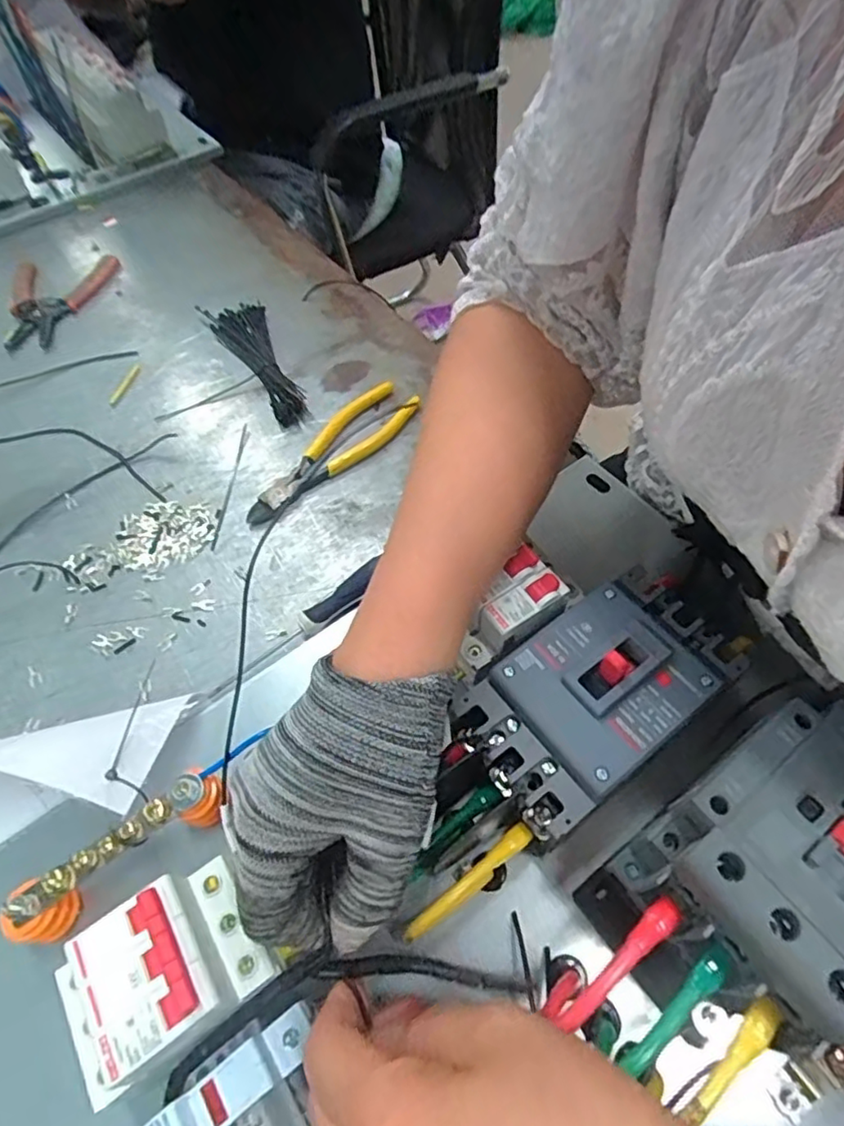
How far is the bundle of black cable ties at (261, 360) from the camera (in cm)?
53.4
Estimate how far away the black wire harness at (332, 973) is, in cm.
24.2
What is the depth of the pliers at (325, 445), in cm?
47.1
